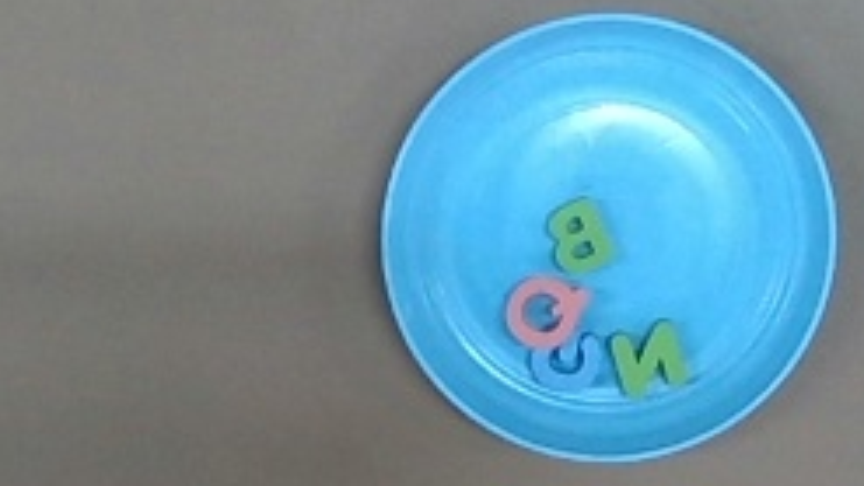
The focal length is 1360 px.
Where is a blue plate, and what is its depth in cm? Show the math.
Pixel: (610, 225)
Edges: (383, 237), (834, 237)
Size in pixels = 834 − 383 = 451 px
Physical size ≈ 19.6 cm
Depth = focal length × physical size ÷ size in pixels = 1360 × 19.6 ÷ 451 = 59.1 cm
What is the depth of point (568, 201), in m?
0.60
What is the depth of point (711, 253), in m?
0.61
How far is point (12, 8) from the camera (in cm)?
60.0
